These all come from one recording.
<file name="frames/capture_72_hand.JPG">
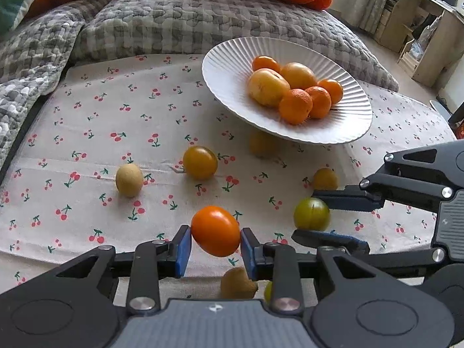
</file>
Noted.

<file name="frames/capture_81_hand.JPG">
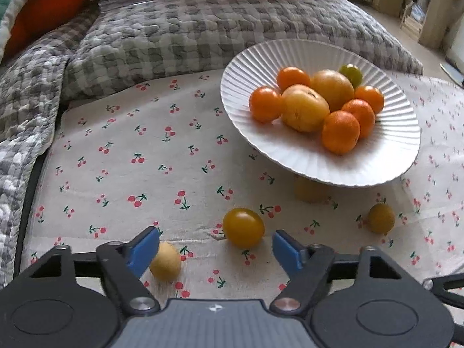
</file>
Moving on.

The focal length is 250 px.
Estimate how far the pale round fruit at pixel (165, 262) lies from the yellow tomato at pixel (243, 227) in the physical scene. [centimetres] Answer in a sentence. The 3D distance between the yellow tomato at pixel (243, 227) and the pale round fruit at pixel (165, 262) comes to 6.0 centimeters.
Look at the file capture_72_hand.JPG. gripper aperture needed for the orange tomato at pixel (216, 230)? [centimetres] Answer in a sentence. The breadth of the orange tomato at pixel (216, 230) is about 3.5 centimeters.
